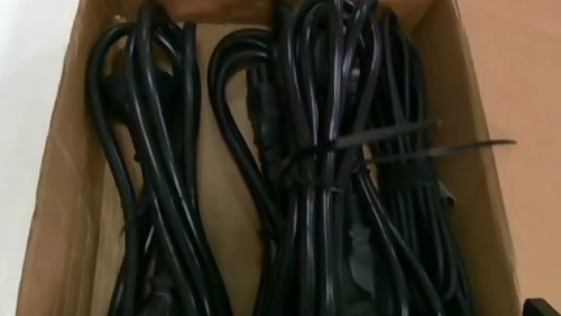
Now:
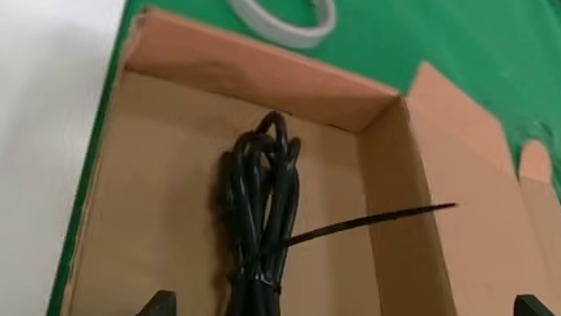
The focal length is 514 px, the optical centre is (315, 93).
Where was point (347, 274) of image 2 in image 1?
out of view
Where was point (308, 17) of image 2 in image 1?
out of view
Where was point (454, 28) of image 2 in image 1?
out of view
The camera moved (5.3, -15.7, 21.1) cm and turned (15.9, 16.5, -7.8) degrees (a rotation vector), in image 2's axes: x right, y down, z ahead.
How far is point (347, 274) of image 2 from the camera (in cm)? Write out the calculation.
Match in image 1: out of view, so can't triangulate
Depth by eye ≈ 30.6 cm
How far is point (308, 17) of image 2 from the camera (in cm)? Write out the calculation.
Match in image 1: out of view, so can't triangulate
Depth by eye ≈ 43.0 cm
